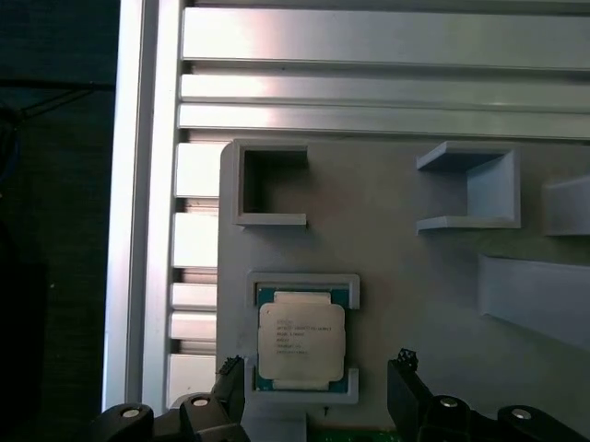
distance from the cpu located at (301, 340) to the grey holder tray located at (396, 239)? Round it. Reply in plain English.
About 7 cm apart.
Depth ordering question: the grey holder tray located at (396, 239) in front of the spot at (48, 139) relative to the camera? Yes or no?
yes
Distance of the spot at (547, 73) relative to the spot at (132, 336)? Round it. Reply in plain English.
Best guess: 28 cm.
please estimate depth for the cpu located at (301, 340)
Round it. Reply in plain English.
About 18 cm from the camera.
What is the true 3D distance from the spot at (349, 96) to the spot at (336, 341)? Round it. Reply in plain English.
~13 cm
